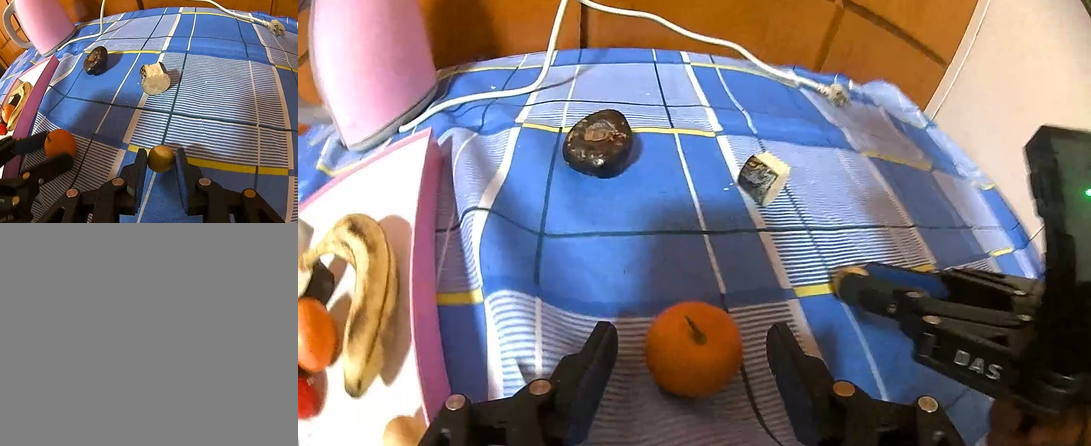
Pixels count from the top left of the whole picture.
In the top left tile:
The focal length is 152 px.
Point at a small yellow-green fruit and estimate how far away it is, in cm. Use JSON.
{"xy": [161, 158], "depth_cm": 11.1}
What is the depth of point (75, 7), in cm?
38.3
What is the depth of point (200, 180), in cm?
7.9
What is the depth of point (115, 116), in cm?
16.8
